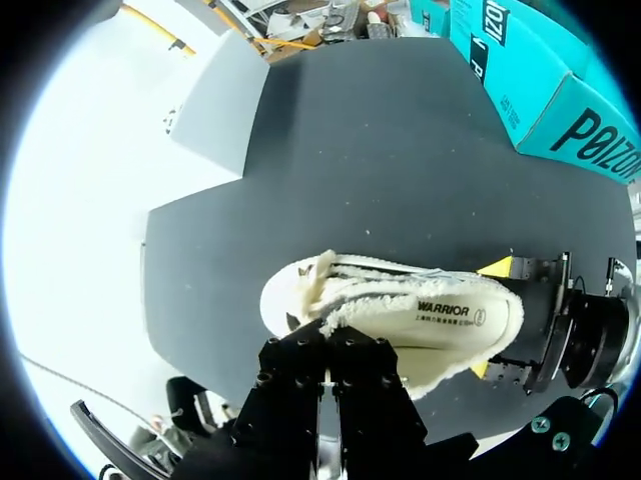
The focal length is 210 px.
depth of the surface at [225, 110]: 0.239 m.
direct distance the surface at [428, 305]–the surface at [183, 313]: 0.400 m.
depth excess of the surface at [183, 313] over the surface at [188, 161]: 0.100 m.
distance from the surface at [225, 110] to the surface at [281, 225]: 0.198 m.
the surface at [188, 161] / the surface at [469, 324] distance: 0.372 m.
the surface at [281, 225]/the surface at [428, 305] farther from lens: The surface at [281, 225].
